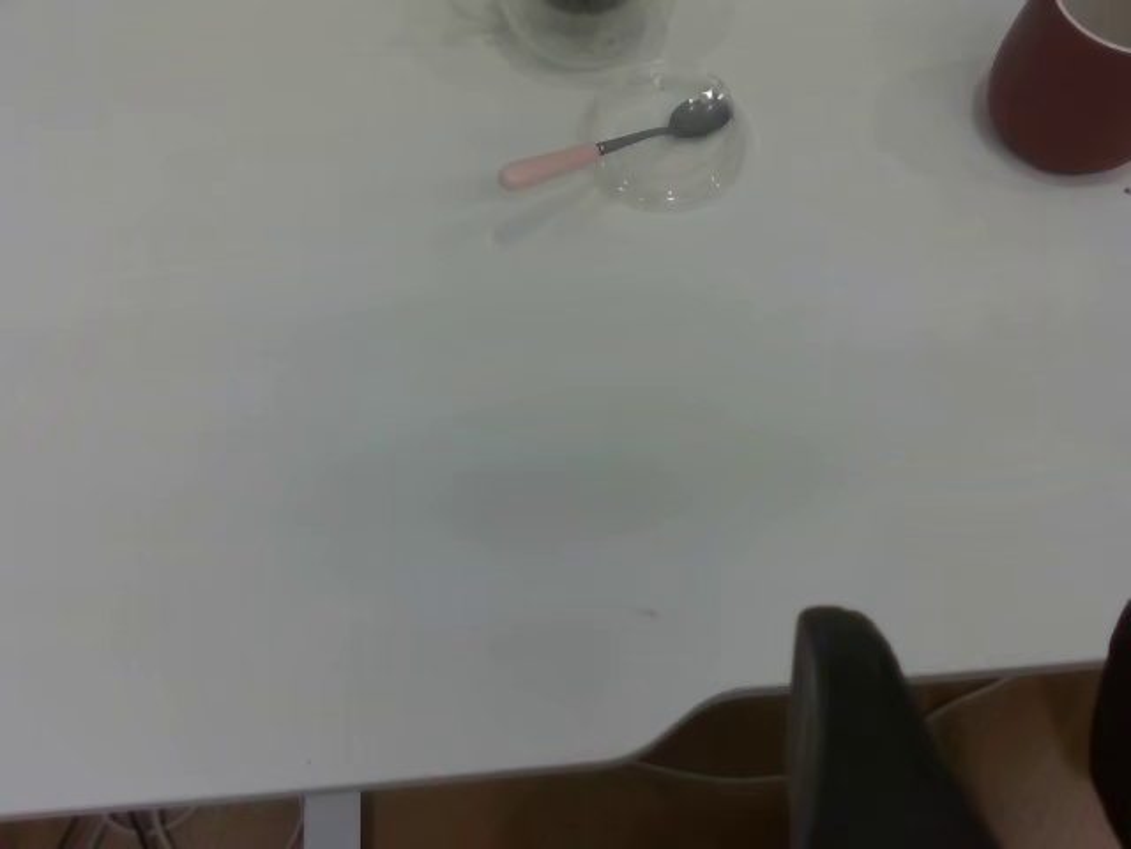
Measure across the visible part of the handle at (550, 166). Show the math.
True size ~ 5.6 cm
Endpoints: (499, 181), (599, 152)
Size in pixels = sqrt((599 - 499)**2 + (181 - 152)**2) = 104 px
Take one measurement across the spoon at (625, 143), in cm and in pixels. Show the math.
True size ~ 13.0 cm
Endpoints: (505, 188), (729, 105)
Size in pixels = sqrt((729 - 505)**2 + (188 - 105)**2) = 239 px
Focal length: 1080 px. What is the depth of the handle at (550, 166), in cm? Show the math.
Depth = focal length * true size / size in pixels = 1080 * 5.6 / 104 = 58.2 cm
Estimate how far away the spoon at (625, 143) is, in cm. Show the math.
Depth = focal length * true size / size in pixels = 1080 * 13.0 / 239 = 58.7 cm
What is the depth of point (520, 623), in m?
0.476
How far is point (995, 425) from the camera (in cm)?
51.5
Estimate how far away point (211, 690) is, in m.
0.464
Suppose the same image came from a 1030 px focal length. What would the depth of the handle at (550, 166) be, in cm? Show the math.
Depth = focal length * true size / size in pixels = 1030 * 5.6 / 104 = 55.5 cm
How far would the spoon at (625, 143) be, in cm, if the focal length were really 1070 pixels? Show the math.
Depth = focal length * true size / size in pixels = 1070 * 13.0 / 239 = 58.2 cm
